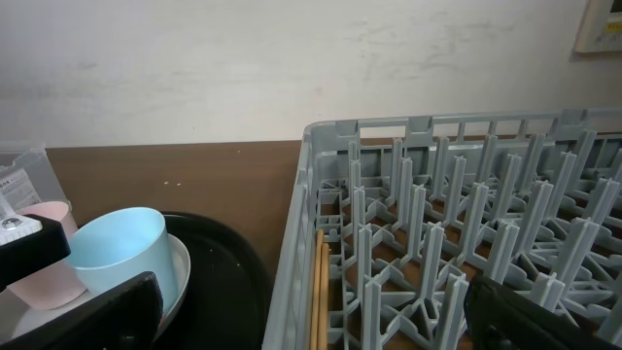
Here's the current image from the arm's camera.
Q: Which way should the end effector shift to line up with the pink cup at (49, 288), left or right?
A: left
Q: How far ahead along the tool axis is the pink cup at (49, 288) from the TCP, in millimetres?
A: 140 mm
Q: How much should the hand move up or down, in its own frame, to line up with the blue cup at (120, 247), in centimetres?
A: 10.8 cm down
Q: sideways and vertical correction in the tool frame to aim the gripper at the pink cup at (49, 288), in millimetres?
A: 234 mm left and 139 mm down
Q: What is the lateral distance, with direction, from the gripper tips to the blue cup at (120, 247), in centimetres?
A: 17.3 cm left
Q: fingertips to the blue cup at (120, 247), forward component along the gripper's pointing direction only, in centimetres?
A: 15.9 cm
